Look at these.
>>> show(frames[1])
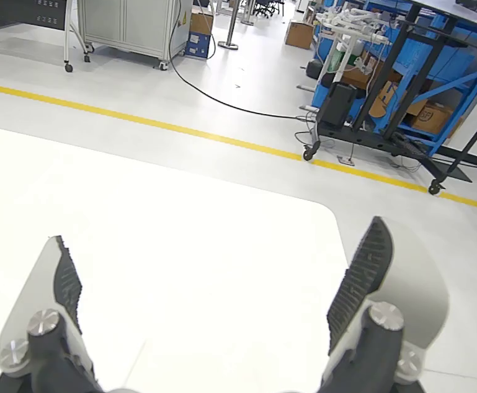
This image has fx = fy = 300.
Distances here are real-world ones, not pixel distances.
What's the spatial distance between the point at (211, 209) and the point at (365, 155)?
2.41 m
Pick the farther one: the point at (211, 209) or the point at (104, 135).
The point at (104, 135)
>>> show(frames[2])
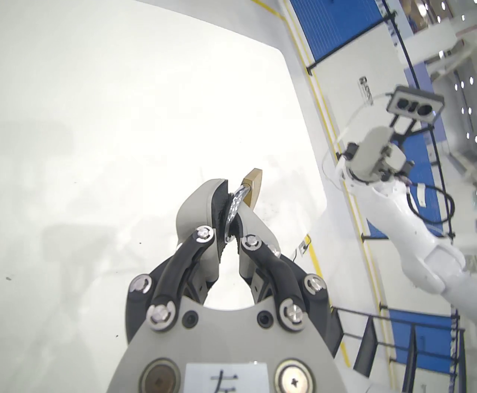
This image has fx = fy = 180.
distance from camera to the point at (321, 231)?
2.21 m
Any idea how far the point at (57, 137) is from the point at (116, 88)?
0.10 m
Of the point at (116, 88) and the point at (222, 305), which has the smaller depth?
The point at (116, 88)
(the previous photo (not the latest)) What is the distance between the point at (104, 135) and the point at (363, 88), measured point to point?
2.40 m
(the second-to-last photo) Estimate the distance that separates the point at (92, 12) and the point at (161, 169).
3.23 m
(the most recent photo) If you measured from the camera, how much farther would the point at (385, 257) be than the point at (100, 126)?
2.74 m
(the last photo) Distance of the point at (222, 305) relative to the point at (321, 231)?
2.22 m
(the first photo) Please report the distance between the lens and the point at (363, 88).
2.98 m
